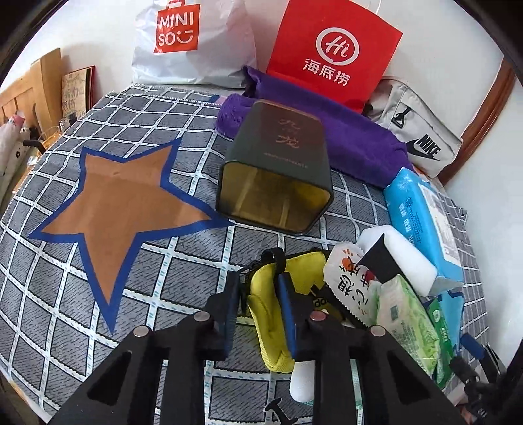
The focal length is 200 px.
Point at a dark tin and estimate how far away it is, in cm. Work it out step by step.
Location: (277, 176)
Opposite edges: (226, 152), (333, 187)
Size in the image = sqrt((333 - 226)^2 + (187 - 152)^2) = 113 px
True size ≈ 7.5 cm
Depth = focal length * true size / size in the image = 200 * 7.5 / 113 = 13.3 cm
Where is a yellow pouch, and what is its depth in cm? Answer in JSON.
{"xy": [266, 322], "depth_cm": 10.8}
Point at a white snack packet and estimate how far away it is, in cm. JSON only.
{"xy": [344, 273], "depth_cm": 12.2}
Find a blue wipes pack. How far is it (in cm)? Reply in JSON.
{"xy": [425, 222], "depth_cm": 16.6}
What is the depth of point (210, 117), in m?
0.238
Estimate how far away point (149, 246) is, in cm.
13.4
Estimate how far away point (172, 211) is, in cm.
15.5
